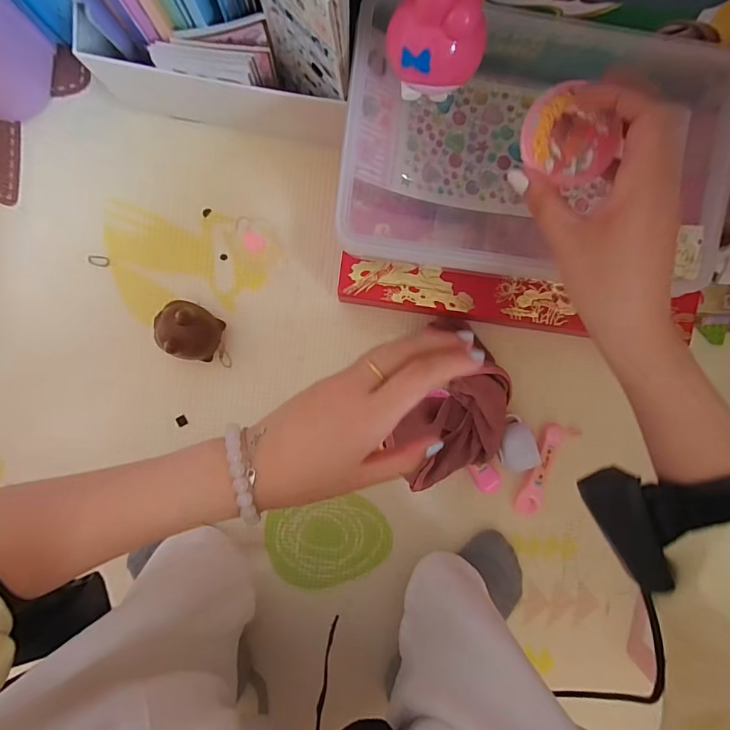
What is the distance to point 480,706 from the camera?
234 mm

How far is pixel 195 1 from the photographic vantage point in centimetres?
31.9

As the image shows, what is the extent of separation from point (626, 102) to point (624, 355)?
133 mm

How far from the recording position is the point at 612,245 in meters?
0.232

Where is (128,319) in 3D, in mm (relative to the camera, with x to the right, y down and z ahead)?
(-230, -44, 432)

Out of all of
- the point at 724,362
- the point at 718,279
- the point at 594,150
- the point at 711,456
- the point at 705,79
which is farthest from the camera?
the point at 724,362

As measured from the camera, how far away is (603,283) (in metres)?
0.241

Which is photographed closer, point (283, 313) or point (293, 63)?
point (293, 63)

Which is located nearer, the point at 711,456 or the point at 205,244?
the point at 711,456

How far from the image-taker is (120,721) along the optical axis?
0.612 feet

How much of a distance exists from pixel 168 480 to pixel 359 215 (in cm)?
25.4

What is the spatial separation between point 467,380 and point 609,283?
19.4cm

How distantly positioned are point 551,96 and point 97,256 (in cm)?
41.5

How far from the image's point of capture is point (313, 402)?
9.38 inches

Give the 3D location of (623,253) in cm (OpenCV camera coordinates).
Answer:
(13.9, -6.0, 23.0)

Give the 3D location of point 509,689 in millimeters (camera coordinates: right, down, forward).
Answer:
(81, 181, 234)

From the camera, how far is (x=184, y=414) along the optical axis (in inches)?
17.82

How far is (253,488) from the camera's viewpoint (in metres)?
0.234

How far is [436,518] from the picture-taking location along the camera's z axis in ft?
1.560

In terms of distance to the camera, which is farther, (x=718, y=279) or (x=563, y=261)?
(x=718, y=279)

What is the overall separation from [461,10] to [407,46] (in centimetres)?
3.3

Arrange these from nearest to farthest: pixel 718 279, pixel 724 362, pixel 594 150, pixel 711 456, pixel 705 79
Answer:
pixel 711 456
pixel 594 150
pixel 705 79
pixel 718 279
pixel 724 362

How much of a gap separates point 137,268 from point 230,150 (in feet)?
0.479
